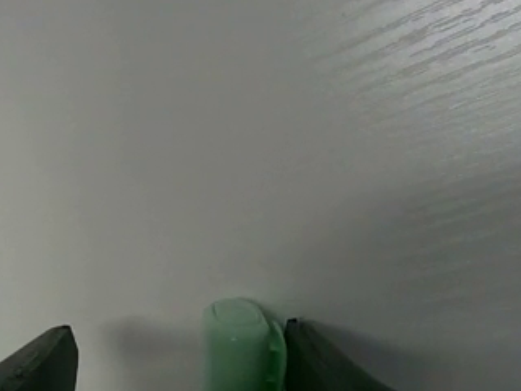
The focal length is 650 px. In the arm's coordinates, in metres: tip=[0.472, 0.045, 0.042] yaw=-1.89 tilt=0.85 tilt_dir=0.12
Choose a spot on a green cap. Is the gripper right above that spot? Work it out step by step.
Green cap: pixel (243, 339)
Going straight down, the gripper lands at: (202, 326)
Gap right in the image ≈ 0.016 m
Gap up in the image ≈ 0.002 m
Image right, in the arm's axes = (cos(yaw), sin(yaw)) = (cos(-1.89), sin(-1.89)) = (-0.314, -0.949)
Image up, in the arm's axes = (-sin(yaw), cos(yaw)) = (0.949, -0.314)
Move = gap right × image right + gap up × image up = 0.016 × (-0.314, -0.949) + 0.002 × (0.949, -0.314) = (-0.003, -0.016) m
Goal = tip + move = (0.472, 0.045) + (-0.003, -0.016) = (0.469, 0.029) m
Length of the move = √((-0.003)² + (-0.016)²) = 0.016 m
Lined up (within 0.02 m)? 0.016 < 0.02, so yes
